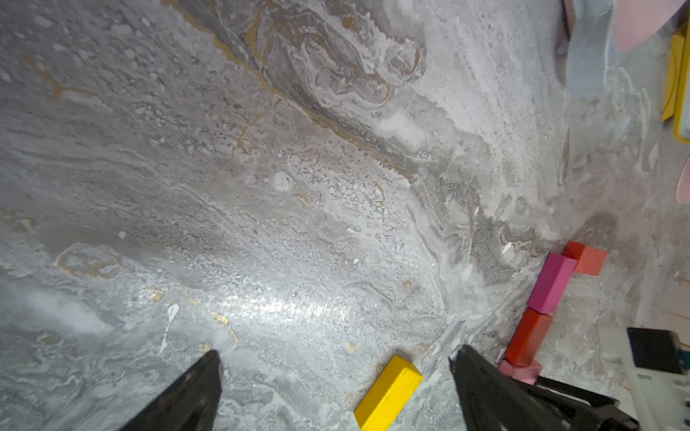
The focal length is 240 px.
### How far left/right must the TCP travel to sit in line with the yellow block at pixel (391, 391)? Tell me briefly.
4.2 cm to the right, approximately.

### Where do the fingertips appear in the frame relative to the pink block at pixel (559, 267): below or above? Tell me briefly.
The fingertips appear below the pink block at pixel (559, 267) in the frame.

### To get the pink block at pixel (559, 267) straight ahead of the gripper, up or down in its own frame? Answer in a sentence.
It's down.

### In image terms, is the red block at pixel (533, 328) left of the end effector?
no

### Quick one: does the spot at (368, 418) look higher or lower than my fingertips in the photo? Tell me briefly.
In the photo, the spot at (368, 418) appears lower than the fingertips.

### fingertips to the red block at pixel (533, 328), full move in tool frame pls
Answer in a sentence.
The gripper should go 21.0 cm to the right, 12.7 cm down and 12.1 cm forward.

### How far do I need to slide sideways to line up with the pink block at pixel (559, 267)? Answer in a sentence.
It's 22.7 cm to the right.

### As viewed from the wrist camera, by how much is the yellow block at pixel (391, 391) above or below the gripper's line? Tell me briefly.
11.3 cm down in the wrist view.

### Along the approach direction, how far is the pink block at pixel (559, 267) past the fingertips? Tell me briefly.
About 13.9 cm, forward only.

